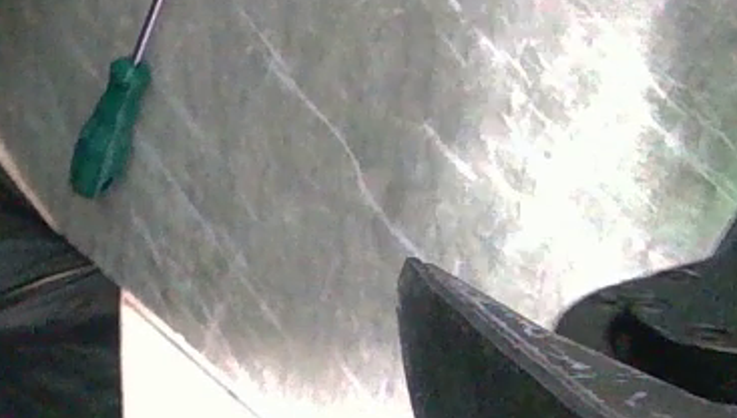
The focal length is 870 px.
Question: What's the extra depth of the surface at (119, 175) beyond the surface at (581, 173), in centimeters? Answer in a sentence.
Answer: The additional distance from the camera to the surface at (119, 175), beyond the surface at (581, 173), is 15.5 centimetres.

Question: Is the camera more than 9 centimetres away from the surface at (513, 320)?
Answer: Yep

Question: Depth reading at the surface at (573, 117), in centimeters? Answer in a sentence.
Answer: From where the picture was taken, the surface at (573, 117) is about 30.5 centimetres away.

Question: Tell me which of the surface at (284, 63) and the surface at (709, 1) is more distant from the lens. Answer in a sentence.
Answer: Between the surface at (284, 63) and the surface at (709, 1), the one lying at greater depth is the surface at (284, 63).

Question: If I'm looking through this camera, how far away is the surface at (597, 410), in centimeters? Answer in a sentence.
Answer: The estimated depth of the surface at (597, 410) from the camera is 9.1 centimetres.

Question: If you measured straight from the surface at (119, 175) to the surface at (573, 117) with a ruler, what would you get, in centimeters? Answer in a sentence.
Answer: As the crow flies, the surface at (119, 175) to the surface at (573, 117) is 25.9 centimetres.

